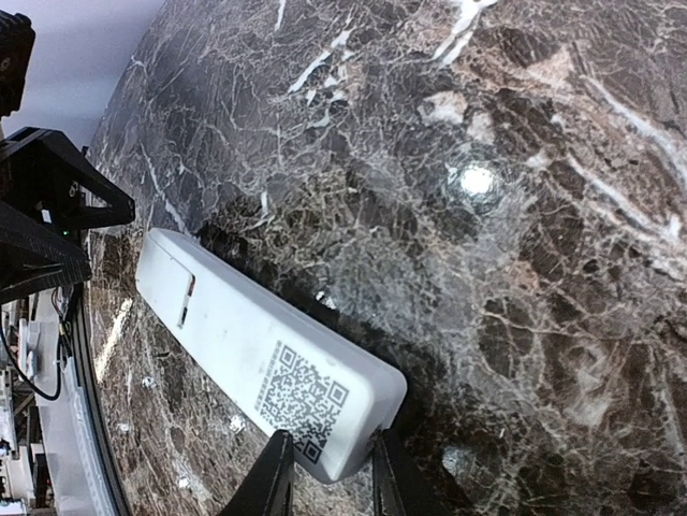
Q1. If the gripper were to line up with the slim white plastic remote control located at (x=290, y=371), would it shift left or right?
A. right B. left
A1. B

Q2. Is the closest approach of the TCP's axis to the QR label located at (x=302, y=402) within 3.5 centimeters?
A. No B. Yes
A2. B

